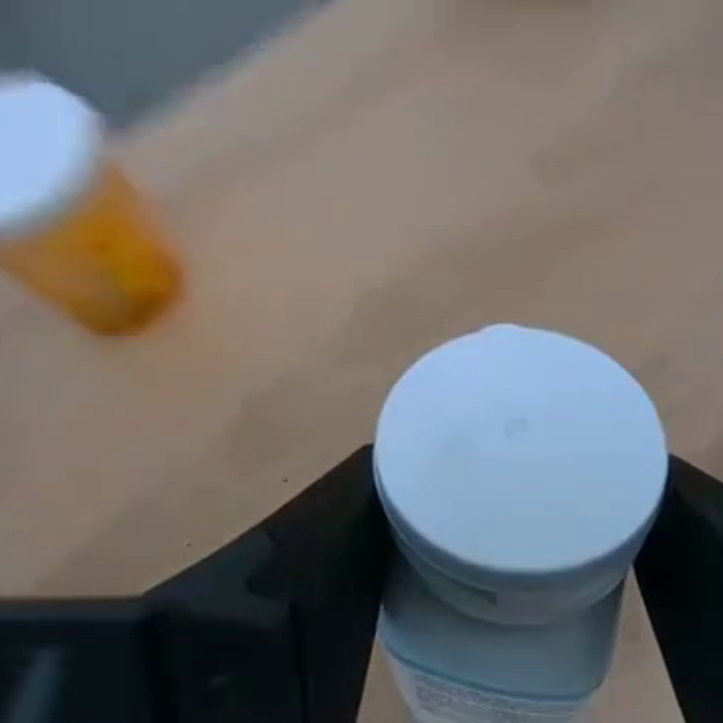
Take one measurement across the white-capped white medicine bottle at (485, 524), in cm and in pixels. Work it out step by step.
True size ≈ 3.3 cm
Endpoints: (388, 524), (653, 524)
Apparent size = 653 − 388 = 265 px
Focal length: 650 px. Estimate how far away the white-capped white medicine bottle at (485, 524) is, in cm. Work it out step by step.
Distance from the camera = focal length × true size / apparent size = 650 × 3.3 / 265 = 8.1 cm
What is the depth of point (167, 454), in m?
0.192
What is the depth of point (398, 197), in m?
0.227
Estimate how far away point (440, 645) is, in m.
0.093
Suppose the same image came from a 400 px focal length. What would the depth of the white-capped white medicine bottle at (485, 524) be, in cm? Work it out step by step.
Distance from the camera = focal length × true size / apparent size = 400 × 3.3 / 265 = 5.0 cm
